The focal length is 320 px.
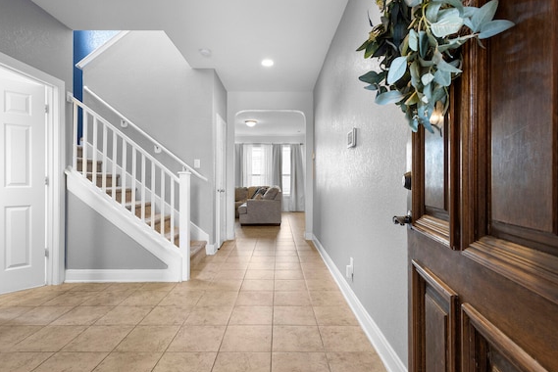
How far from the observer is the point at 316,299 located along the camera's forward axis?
262 cm

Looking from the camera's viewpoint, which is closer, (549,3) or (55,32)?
(549,3)

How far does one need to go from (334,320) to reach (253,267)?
1.52 m

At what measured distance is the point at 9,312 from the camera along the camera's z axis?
2.32 m

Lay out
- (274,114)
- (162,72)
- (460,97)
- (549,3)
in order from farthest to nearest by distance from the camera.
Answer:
(274,114) > (162,72) > (460,97) > (549,3)

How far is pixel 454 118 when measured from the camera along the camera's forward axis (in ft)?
2.17

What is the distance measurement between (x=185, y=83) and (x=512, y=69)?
419cm

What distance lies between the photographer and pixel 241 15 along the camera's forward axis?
109 inches

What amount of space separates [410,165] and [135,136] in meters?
4.05

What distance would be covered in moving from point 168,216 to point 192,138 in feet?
3.53

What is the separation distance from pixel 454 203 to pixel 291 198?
993 centimetres

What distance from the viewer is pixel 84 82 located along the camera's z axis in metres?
4.24

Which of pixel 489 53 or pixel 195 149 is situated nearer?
pixel 489 53

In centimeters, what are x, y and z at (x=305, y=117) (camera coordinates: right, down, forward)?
(44, -116, 537)

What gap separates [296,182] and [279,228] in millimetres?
3882

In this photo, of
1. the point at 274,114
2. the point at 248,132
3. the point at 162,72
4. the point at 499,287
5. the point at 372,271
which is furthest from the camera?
the point at 248,132

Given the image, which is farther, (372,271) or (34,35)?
(34,35)

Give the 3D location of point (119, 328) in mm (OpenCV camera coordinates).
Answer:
(-1058, 943, 2093)

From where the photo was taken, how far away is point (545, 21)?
445 mm

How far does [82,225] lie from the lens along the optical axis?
303 cm

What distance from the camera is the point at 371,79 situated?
2.68 feet

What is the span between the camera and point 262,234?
234 inches

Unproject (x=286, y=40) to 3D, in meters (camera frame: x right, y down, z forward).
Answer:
(0.08, -1.52, 3.31)
